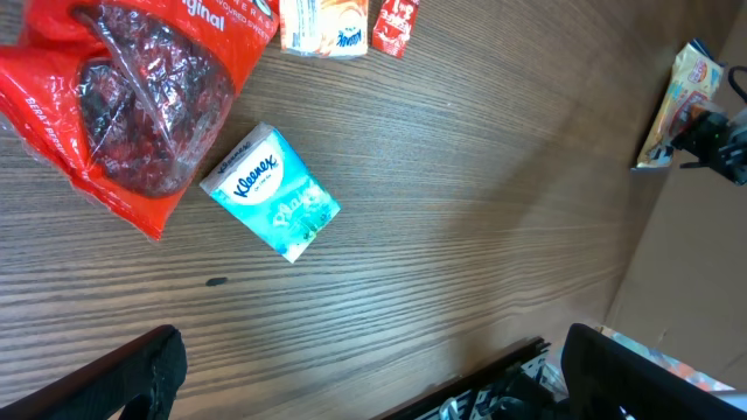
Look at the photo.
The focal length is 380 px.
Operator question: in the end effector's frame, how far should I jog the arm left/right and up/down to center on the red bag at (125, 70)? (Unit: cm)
Left 9 centimeters and up 6 centimeters.
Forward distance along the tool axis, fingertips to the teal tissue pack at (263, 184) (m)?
Approx. 0.13 meters.
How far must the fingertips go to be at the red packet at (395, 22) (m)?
Approx. 0.23 meters.
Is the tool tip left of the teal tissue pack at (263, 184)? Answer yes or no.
No.
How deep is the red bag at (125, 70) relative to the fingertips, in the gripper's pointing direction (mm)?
Approx. 75 millimeters.
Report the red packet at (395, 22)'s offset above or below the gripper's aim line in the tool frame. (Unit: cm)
Up 7 centimeters.
